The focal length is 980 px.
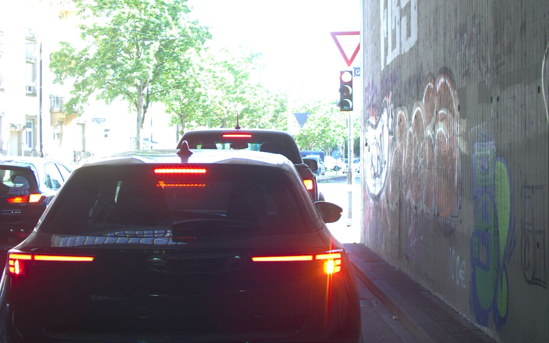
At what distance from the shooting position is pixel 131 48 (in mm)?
60420

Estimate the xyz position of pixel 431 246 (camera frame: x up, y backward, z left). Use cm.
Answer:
(-83, -1036, -168)

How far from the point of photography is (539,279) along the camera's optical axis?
6.50m

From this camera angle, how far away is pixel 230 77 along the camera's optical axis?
6693cm

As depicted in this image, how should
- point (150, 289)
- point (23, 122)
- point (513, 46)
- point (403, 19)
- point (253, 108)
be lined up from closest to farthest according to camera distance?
point (150, 289) → point (513, 46) → point (403, 19) → point (23, 122) → point (253, 108)

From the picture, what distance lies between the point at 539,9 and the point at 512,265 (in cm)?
188

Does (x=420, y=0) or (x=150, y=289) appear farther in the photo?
(x=420, y=0)

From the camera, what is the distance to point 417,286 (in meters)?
10.8

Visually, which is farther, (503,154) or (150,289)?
(503,154)

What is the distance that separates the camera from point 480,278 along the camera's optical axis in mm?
8076

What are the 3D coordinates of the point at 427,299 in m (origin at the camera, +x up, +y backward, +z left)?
(-1.31, -9.79, -1.54)

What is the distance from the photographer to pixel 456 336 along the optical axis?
7.89 meters

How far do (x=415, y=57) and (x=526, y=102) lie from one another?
4.66 metres

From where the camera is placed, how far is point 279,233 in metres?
4.70

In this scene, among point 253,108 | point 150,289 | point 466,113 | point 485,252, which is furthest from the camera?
point 253,108

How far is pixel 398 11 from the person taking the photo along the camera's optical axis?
1263 centimetres

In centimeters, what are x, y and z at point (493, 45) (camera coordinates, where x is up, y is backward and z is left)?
(94, -762, -171)

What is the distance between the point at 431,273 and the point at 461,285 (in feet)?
4.75

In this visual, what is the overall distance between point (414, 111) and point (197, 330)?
7.48m

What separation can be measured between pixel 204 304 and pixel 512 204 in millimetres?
3425

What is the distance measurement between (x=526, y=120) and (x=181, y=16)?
161 feet

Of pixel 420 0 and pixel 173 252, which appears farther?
pixel 420 0

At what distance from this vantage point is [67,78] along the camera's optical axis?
181 ft
